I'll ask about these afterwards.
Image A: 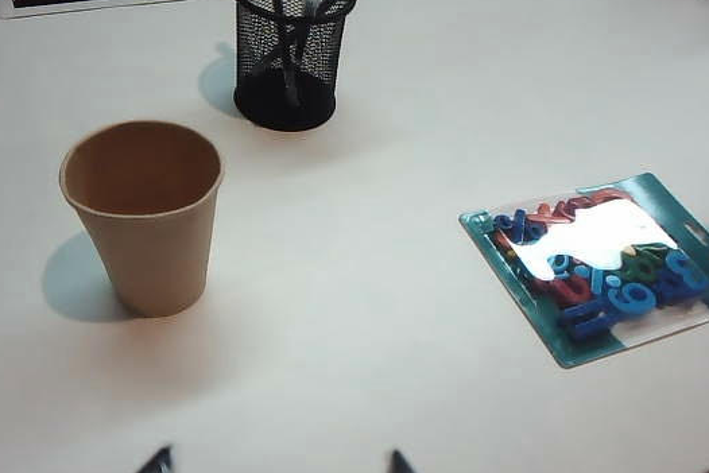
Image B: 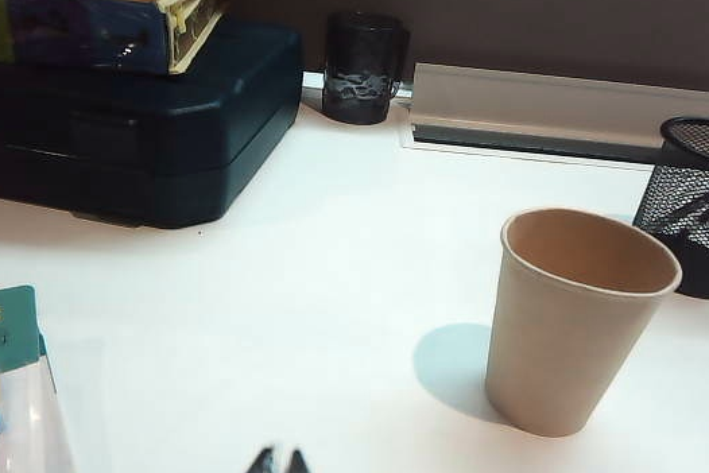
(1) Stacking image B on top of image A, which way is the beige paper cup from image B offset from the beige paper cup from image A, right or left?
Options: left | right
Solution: right
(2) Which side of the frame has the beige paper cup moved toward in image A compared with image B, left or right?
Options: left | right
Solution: left
